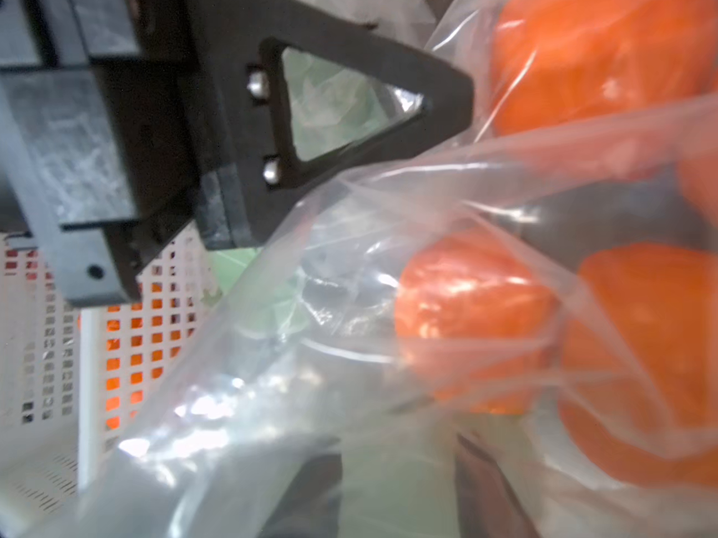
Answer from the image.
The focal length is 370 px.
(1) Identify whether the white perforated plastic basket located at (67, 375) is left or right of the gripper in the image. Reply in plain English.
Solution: Left, as far as I can tell.
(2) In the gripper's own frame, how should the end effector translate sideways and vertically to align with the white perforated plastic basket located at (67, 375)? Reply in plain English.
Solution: The gripper should go 13.1 inches left and 7.4 inches down.
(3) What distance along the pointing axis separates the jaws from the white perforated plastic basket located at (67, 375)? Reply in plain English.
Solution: That'd be 8.4 inches.
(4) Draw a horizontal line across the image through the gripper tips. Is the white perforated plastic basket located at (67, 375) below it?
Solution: No.
